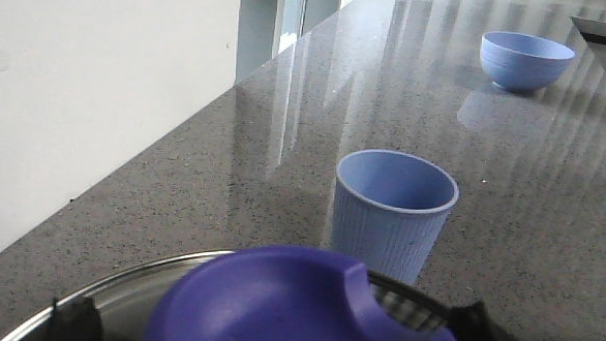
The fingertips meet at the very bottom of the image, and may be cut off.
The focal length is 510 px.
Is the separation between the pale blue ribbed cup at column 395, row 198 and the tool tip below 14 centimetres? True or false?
false
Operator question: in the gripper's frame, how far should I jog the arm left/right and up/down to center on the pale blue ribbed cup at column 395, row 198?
right by 9.5 centimetres and down by 6.7 centimetres
